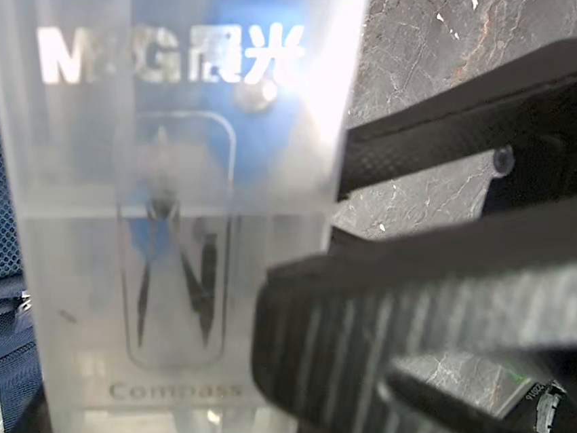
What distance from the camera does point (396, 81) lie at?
0.400 metres

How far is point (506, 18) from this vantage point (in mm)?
473

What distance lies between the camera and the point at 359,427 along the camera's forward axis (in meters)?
0.061

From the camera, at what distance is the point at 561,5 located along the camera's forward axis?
0.518 m
